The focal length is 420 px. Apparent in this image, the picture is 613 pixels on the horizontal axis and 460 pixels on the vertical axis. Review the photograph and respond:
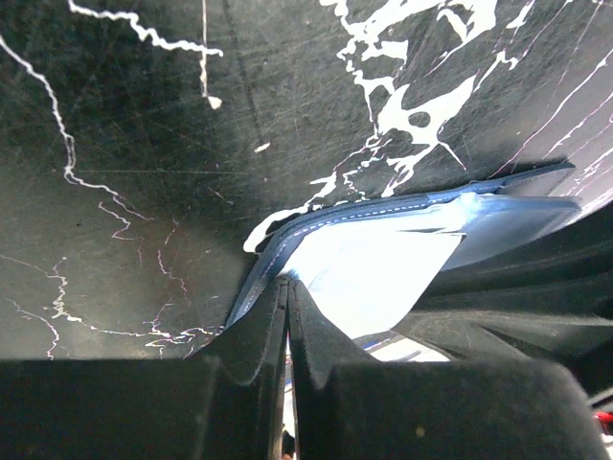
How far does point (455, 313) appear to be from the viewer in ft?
0.535

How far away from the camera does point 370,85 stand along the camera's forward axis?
0.279 ft

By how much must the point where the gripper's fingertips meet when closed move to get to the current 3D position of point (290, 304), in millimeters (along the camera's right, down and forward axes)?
(4, 1, -36)

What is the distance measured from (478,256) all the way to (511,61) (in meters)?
0.111

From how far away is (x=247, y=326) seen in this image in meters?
0.095

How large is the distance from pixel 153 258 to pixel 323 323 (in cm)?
4.5

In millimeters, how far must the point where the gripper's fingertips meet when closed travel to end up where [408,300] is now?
70

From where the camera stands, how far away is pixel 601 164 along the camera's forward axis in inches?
8.80

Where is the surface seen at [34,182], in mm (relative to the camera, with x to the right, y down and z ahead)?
(-45, -8, 66)

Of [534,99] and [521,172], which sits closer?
[534,99]

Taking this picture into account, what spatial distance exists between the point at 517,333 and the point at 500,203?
5.1 cm

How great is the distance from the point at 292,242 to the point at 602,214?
0.123m

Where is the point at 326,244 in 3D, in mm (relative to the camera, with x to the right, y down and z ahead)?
(6, 5, 132)

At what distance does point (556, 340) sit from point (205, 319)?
0.440ft

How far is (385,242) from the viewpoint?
14.6 cm

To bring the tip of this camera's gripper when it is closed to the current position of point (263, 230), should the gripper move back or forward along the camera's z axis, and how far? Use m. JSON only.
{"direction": "back", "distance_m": 0.033}

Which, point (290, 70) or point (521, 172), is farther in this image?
point (521, 172)

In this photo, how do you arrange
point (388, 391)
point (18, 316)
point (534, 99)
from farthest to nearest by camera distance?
point (534, 99) → point (18, 316) → point (388, 391)

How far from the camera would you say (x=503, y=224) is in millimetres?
179

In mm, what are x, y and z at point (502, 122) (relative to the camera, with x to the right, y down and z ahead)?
(59, -33, 127)

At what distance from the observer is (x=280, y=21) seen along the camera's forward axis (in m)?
0.063

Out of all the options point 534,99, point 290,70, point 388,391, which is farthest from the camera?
point 534,99

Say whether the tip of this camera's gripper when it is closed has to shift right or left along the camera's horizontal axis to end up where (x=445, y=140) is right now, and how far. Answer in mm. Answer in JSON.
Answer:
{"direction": "right", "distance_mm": 48}

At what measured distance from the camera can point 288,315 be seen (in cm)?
10.5

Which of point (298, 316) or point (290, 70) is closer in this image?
point (290, 70)

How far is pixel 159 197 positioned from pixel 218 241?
0.028 meters

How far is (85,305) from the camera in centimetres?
10.6
